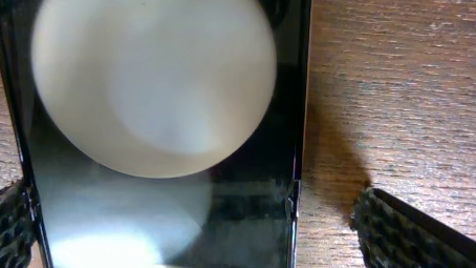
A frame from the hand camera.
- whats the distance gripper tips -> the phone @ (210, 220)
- 0.5cm
